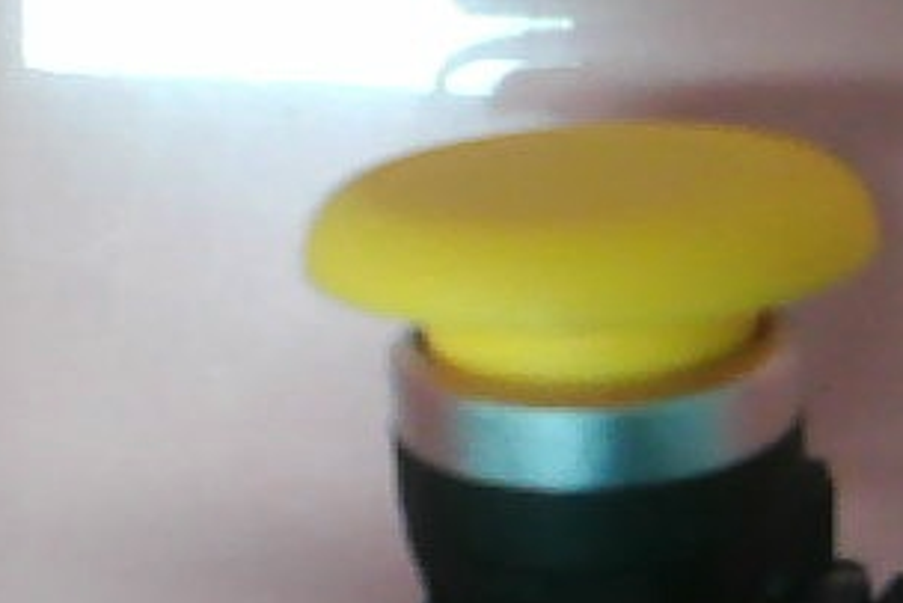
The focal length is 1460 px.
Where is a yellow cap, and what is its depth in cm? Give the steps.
Location: (595, 259)
Edges: (325, 289), (874, 225)
Span in the image = √((874 − 325)² + (289 − 225)²) = 553 px
Actual span ≈ 3.7 cm
Depth = focal length × actual span / span in the image = 1460 × 3.7 / 553 = 9.8 cm
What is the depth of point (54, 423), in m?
0.164
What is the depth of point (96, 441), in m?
0.164
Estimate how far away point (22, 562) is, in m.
0.168
